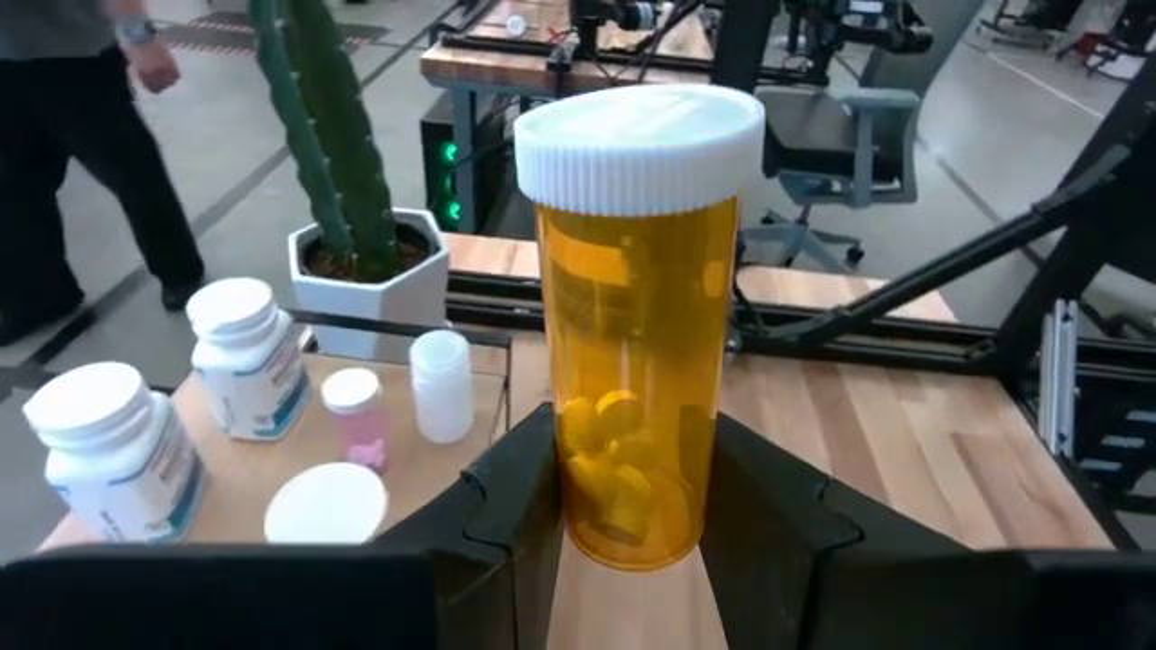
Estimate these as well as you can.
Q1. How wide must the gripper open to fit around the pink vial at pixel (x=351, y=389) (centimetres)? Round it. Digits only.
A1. 2

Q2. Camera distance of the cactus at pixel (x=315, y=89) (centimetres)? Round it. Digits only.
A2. 42

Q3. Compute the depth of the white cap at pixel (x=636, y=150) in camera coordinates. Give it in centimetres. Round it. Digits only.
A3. 6

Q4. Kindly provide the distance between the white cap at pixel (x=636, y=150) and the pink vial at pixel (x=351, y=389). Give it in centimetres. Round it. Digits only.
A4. 27

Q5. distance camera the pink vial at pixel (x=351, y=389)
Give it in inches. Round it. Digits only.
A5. 12

